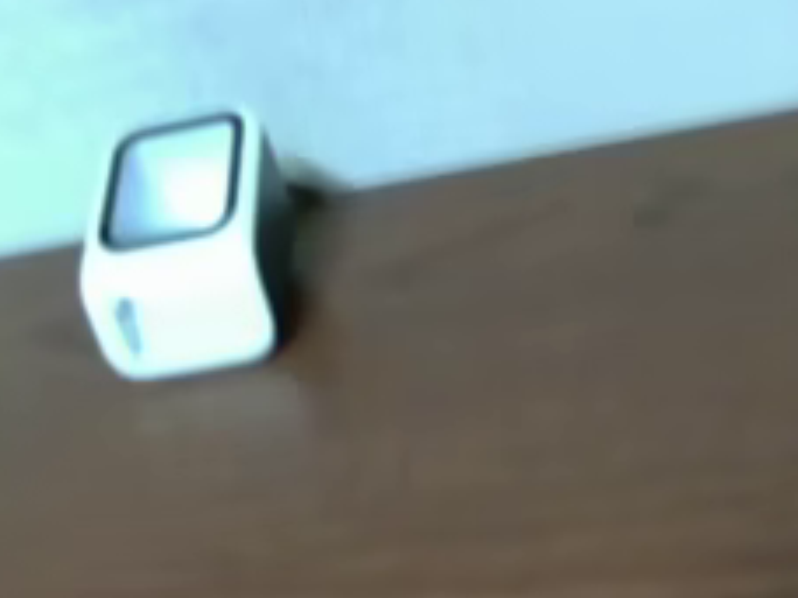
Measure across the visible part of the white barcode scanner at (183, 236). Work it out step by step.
True size ≈ 12.6 cm
Opposite edges: (163, 127), (208, 368)
Size in the image = sqrt((208 - 163)^2 + (368 - 127)^2) = 245 px
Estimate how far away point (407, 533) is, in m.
0.440
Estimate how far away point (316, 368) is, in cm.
54.0
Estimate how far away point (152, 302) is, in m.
0.537
